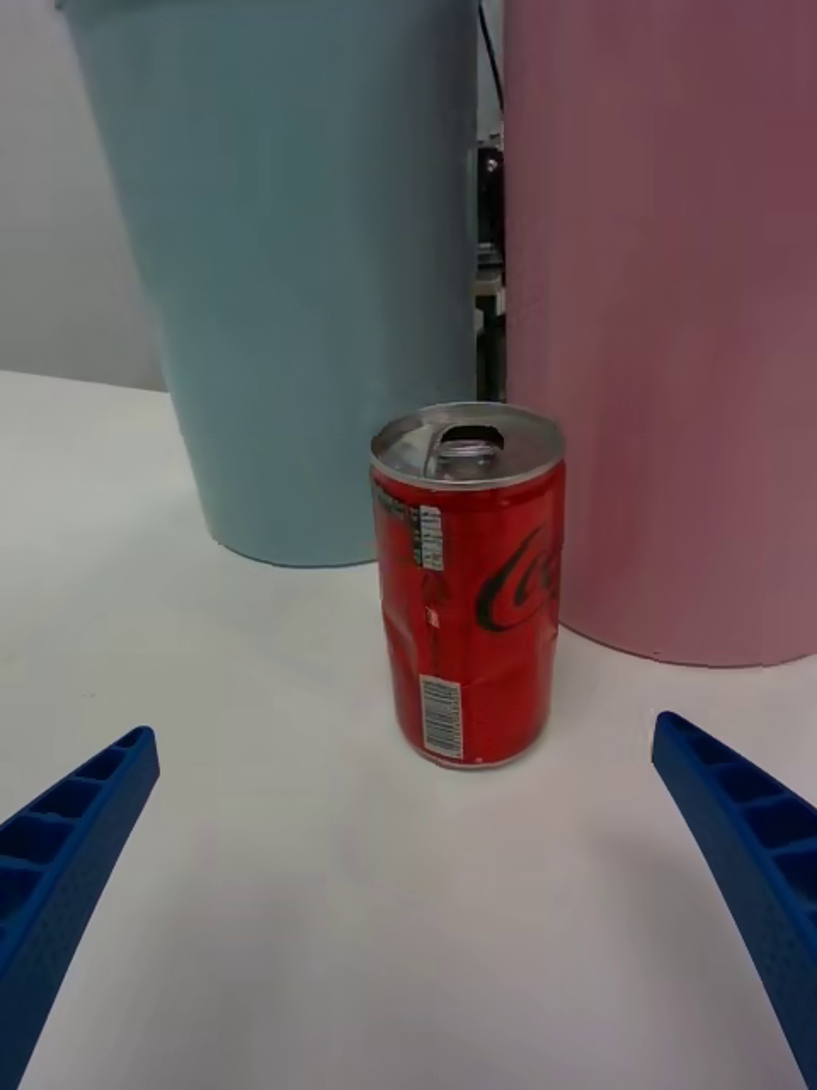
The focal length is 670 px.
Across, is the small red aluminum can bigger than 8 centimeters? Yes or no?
no
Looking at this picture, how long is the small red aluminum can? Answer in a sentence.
That's around 11 centimeters.
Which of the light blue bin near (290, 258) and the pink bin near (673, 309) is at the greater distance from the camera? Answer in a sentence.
My answer is the light blue bin.
